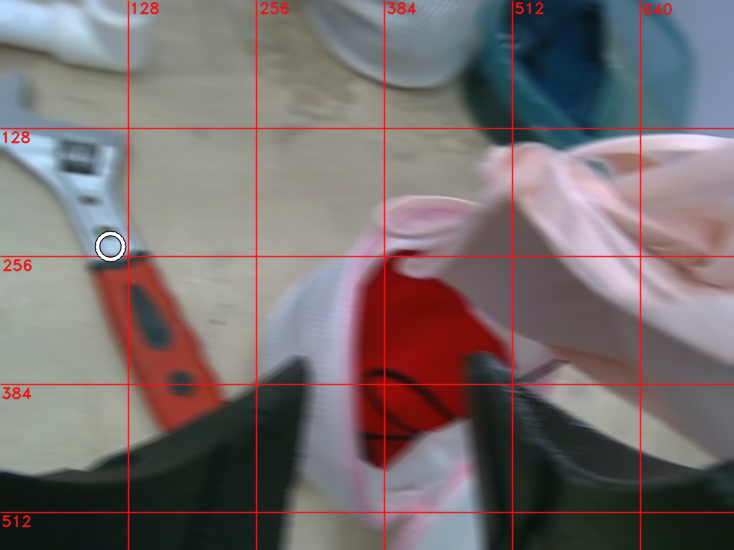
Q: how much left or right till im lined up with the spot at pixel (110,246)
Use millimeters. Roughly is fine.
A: Something like 163 mm left.
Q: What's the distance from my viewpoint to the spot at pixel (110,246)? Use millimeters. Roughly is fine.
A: Maybe 270 mm.
